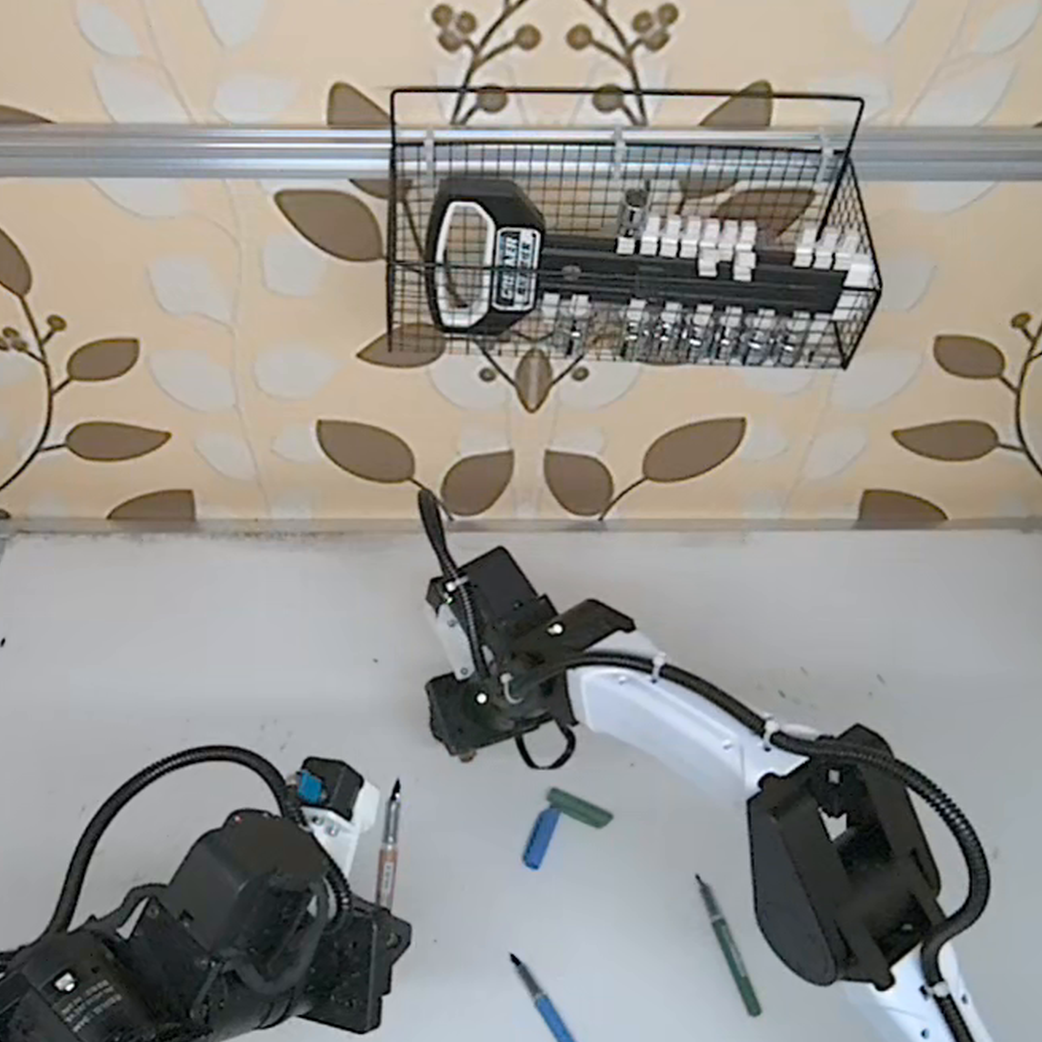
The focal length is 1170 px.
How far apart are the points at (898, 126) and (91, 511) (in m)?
0.855
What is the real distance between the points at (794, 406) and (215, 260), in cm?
56.1
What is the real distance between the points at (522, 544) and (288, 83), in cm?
51.8
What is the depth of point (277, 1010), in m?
0.609
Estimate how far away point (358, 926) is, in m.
0.642
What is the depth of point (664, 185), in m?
0.933
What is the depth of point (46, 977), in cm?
52.3
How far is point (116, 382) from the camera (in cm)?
112.8
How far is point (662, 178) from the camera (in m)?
0.931
